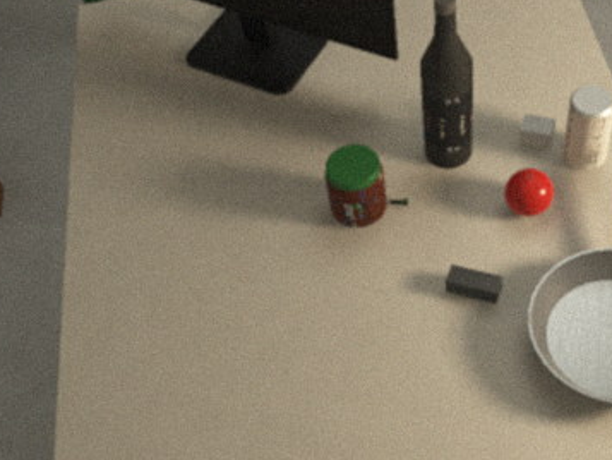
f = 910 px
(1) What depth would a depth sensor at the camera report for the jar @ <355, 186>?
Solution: 1.31 m
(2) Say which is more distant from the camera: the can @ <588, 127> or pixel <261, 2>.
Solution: pixel <261, 2>
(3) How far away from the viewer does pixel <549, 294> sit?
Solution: 1.24 m
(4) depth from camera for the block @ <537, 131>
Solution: 1.41 m
